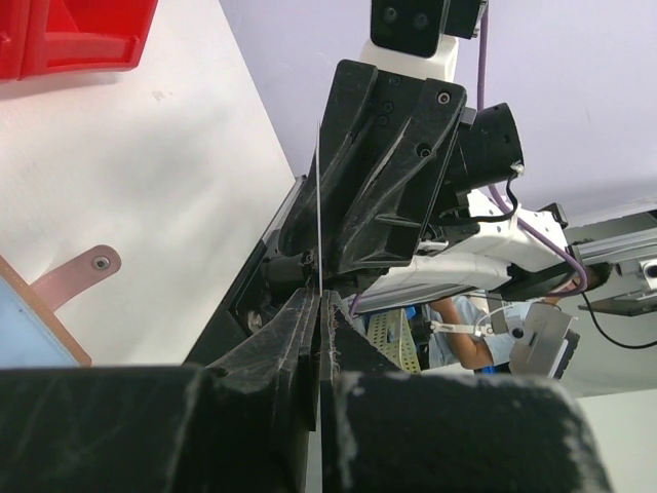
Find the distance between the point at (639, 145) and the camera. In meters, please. 0.688 meters
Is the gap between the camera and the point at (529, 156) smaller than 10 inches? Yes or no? no
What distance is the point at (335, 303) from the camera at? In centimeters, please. 12.1 centimeters
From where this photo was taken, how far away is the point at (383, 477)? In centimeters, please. 2.9 centimeters
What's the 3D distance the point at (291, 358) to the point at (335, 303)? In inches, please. 1.6 inches
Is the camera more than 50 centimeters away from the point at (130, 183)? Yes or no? no
